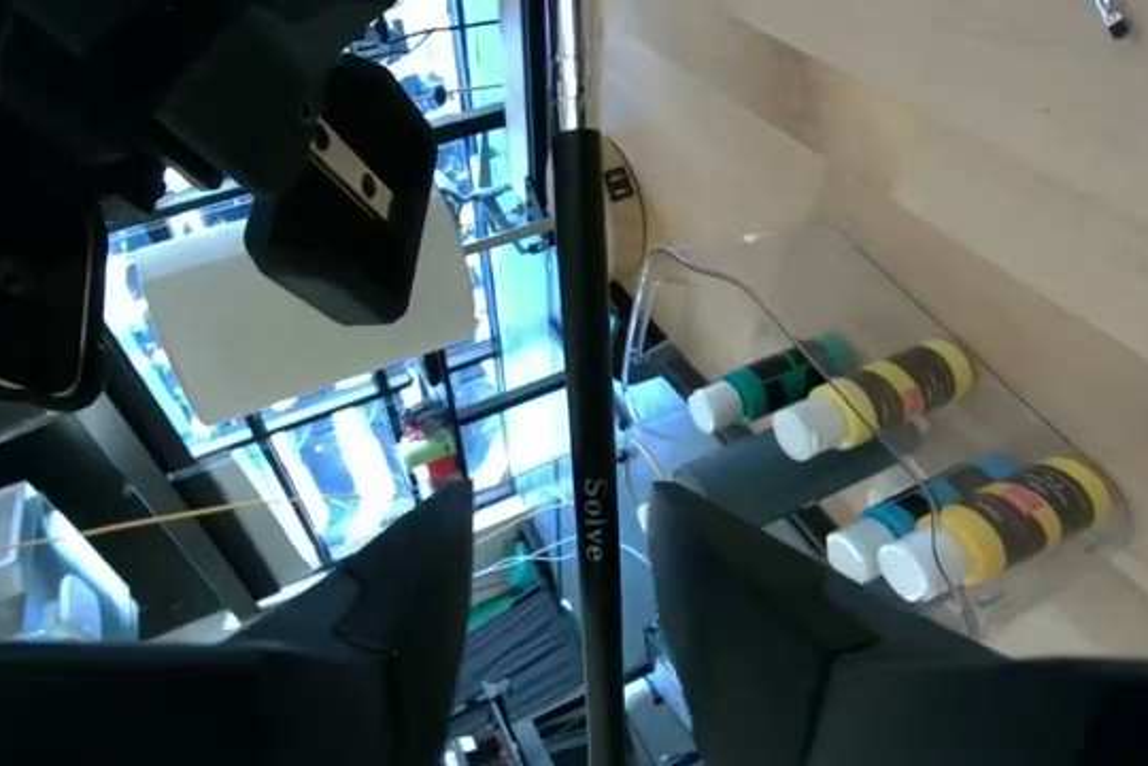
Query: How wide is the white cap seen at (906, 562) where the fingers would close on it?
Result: About 1.2 in
